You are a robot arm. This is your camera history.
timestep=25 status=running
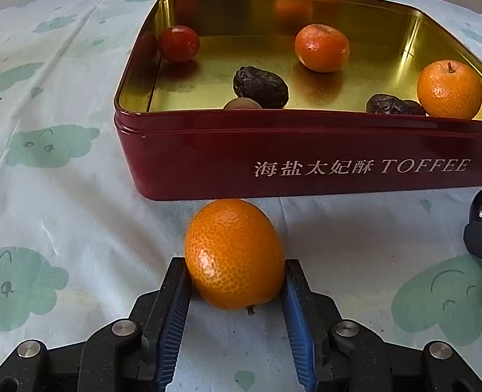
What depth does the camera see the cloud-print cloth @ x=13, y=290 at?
~117 millimetres
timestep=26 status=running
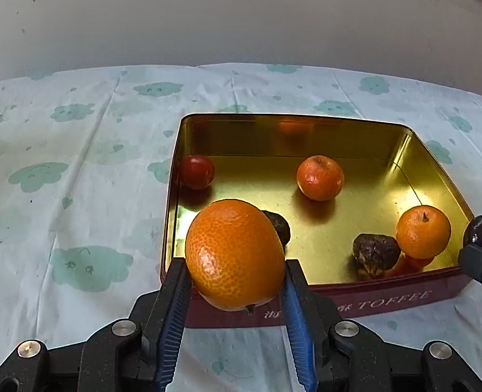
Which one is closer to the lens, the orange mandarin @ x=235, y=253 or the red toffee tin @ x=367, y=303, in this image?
the orange mandarin
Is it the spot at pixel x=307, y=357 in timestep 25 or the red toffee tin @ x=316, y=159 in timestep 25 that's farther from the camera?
the red toffee tin @ x=316, y=159 in timestep 25
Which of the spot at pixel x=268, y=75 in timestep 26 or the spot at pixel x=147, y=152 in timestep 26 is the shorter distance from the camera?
the spot at pixel x=147, y=152 in timestep 26
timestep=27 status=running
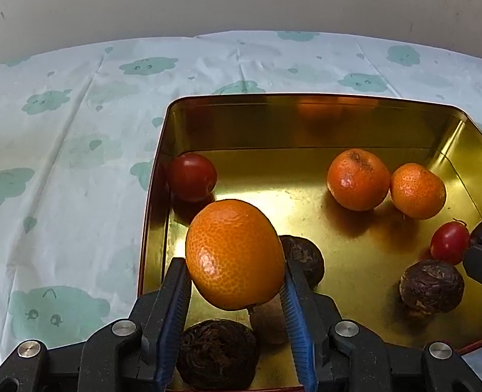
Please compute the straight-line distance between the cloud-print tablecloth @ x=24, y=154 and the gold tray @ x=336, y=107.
~267 millimetres
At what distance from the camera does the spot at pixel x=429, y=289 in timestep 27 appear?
~143 millimetres
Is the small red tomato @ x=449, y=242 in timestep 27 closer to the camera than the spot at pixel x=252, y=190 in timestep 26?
yes
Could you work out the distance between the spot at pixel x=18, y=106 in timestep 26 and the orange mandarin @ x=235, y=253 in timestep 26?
~457 millimetres
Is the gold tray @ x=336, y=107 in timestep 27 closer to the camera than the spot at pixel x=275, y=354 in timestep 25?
no
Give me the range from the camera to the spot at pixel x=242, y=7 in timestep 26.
~532 millimetres
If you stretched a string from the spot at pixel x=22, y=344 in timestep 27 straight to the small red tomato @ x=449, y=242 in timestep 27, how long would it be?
~212 millimetres
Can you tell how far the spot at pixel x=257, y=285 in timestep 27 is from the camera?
~103 millimetres
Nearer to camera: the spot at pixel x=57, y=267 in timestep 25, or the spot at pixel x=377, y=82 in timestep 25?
the spot at pixel x=57, y=267 in timestep 25
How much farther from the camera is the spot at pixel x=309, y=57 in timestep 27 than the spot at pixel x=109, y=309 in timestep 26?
166 millimetres
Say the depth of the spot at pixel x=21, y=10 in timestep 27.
~414 millimetres
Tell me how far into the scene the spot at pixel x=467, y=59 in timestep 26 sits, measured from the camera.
~612 millimetres
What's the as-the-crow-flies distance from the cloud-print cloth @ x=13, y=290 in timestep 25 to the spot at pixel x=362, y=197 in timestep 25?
~178 millimetres
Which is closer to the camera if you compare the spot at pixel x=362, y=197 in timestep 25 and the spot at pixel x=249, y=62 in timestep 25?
the spot at pixel x=362, y=197 in timestep 25
